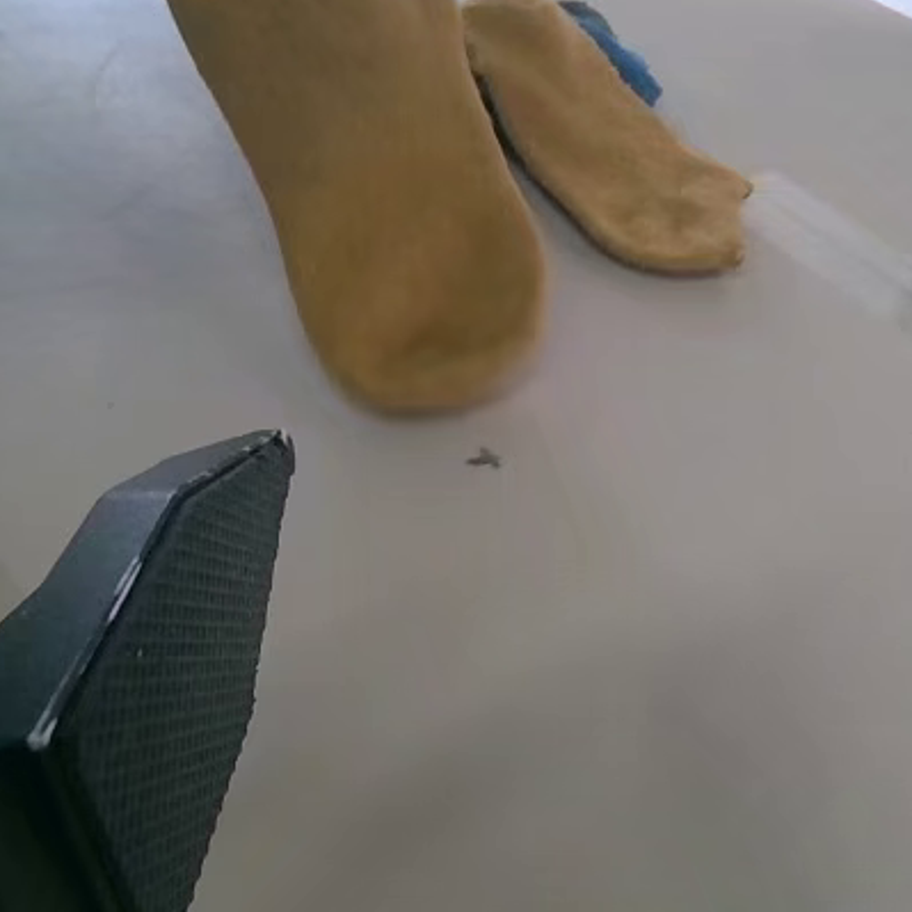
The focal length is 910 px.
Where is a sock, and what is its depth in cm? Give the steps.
Position in the image: (318, 26)
Endpoints: (256, 176), (475, 84)
Size in pixels = √((475 - 256)² + (176 - 84)²) = 238 px
True size ≈ 6.4 cm
Distance from the camera = focal length · true size / size in pixels = 910 · 6.4 / 238 = 24.5 cm
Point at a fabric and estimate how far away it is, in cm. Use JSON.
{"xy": [629, 65], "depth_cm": 41.2}
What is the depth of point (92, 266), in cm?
26.3
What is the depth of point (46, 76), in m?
0.340
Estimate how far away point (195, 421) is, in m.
0.226
